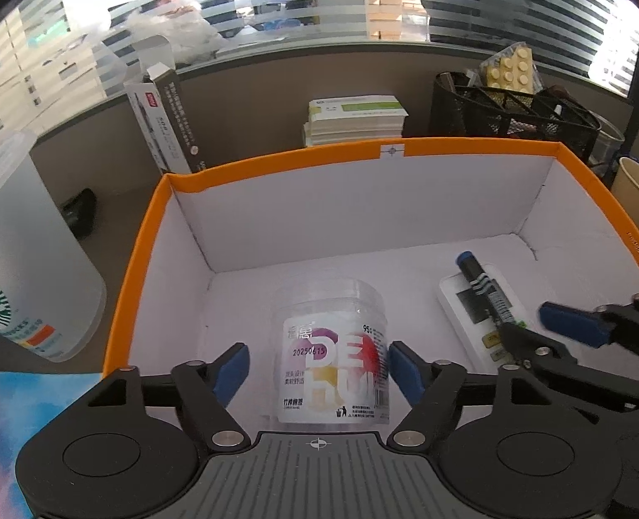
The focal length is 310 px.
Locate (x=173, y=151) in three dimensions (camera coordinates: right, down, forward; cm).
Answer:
(-14.5, -10.9, 27.2)

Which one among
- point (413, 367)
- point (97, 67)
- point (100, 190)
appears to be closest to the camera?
point (413, 367)

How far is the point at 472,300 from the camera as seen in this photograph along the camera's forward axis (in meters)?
0.19

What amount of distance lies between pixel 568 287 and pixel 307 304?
215mm

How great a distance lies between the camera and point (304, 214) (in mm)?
208

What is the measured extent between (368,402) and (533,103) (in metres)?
0.36

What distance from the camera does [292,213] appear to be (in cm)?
20.6

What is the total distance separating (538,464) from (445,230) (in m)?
0.21

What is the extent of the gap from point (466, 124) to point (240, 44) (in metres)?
0.24

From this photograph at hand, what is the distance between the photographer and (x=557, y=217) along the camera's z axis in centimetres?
19.4

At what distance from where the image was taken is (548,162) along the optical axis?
0.18 m

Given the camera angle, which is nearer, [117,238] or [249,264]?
[249,264]

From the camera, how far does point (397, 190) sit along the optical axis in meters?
0.20

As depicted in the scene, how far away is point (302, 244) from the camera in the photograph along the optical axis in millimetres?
232

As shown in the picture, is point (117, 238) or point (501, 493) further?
point (117, 238)

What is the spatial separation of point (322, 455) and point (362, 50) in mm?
333

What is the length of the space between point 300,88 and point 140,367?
0.29 m

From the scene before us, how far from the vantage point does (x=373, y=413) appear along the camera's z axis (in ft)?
0.34

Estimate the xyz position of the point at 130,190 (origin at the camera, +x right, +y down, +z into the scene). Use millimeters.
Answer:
(-257, -97, 358)

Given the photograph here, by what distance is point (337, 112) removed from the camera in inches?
11.15

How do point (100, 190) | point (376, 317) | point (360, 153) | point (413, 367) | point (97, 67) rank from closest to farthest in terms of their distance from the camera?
point (413, 367) → point (376, 317) → point (360, 153) → point (97, 67) → point (100, 190)

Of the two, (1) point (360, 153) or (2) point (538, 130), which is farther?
(2) point (538, 130)

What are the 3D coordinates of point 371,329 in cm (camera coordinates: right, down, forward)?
(2.1, 2.9, 12.3)
